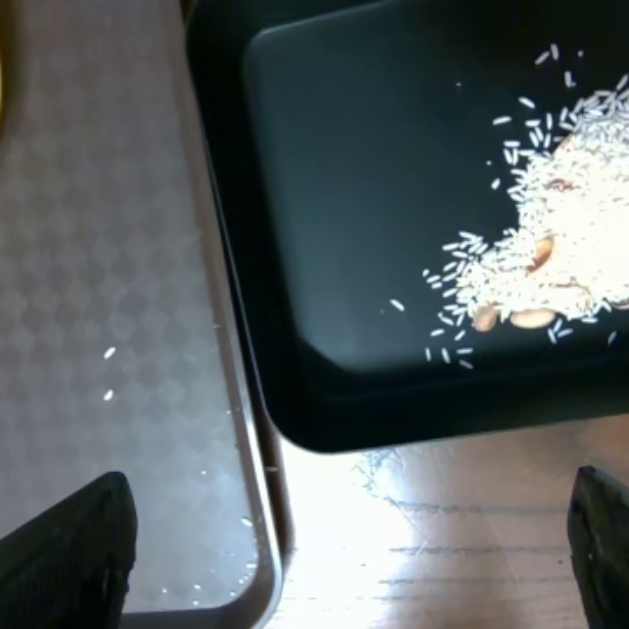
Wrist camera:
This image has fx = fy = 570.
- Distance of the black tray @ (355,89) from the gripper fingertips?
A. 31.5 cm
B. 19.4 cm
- B
